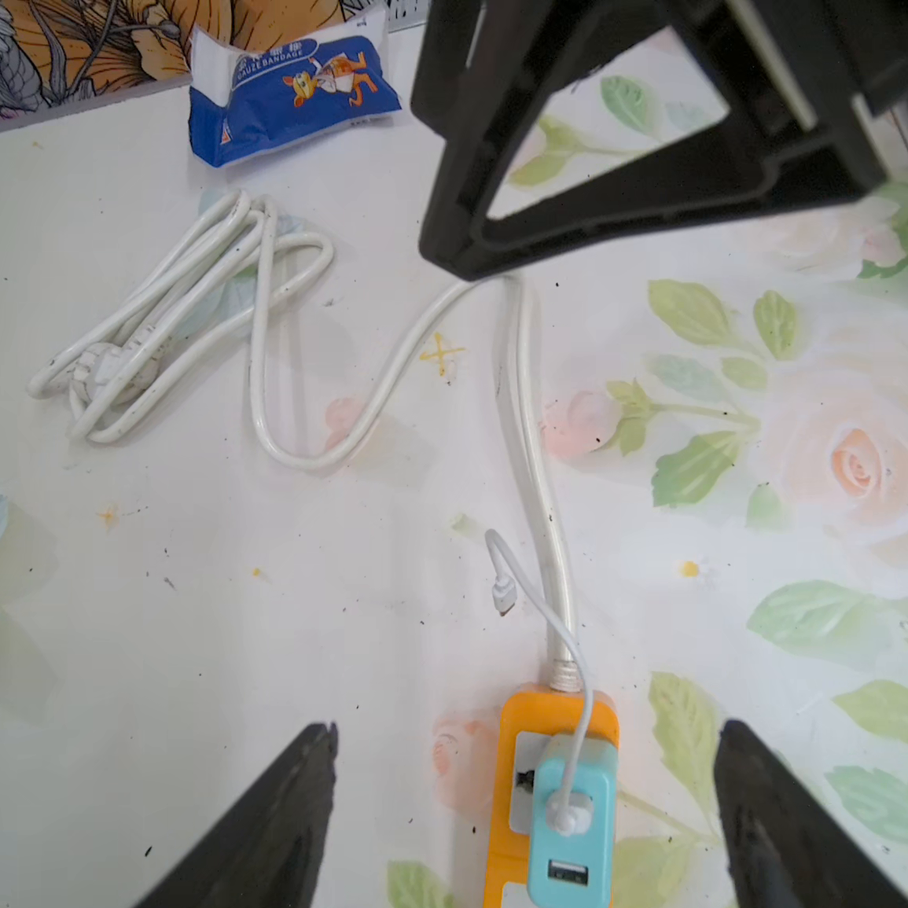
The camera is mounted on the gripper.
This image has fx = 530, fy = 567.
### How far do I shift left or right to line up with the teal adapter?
1.2 cm to the right

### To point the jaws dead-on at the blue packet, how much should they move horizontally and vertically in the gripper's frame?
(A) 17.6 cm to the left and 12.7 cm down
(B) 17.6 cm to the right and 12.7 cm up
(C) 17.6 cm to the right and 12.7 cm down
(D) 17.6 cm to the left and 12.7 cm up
D

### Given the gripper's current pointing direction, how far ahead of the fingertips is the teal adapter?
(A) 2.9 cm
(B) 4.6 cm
A

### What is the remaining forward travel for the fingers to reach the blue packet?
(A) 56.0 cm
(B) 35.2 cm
B

